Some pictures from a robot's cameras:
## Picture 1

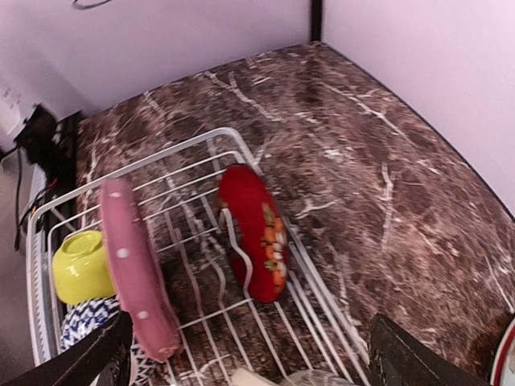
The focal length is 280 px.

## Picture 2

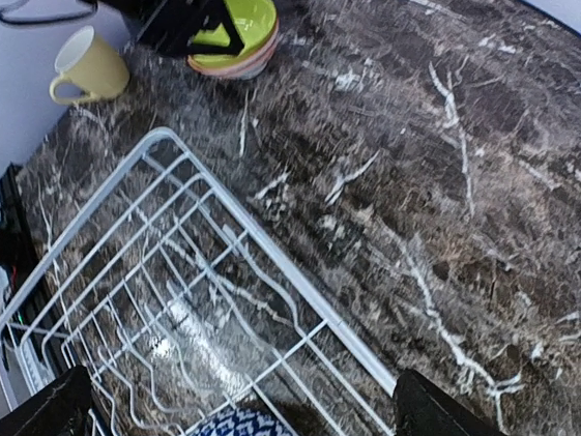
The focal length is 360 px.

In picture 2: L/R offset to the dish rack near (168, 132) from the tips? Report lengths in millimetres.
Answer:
left by 61 mm
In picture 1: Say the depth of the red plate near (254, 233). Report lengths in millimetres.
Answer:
298 mm
